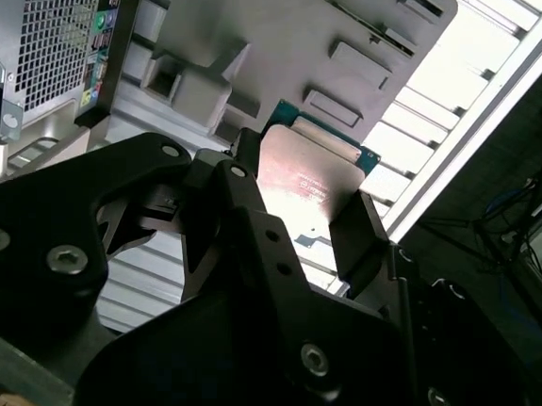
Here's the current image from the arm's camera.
### How far apart, point to point, are the spot at pixel x=385, y=61 and the cpu at x=307, y=170? Reply in plain English.
They're about 23.9 cm apart.

### How far from the camera would you say the spot at pixel x=533, y=384 is? Reply in plain English.
The spot at pixel x=533, y=384 sits about 8.2 cm away.

### In terms of distance to the camera, which is greater: the cpu at x=307, y=170 or the spot at pixel x=91, y=266? Reply in plain English.
That's the cpu at x=307, y=170.

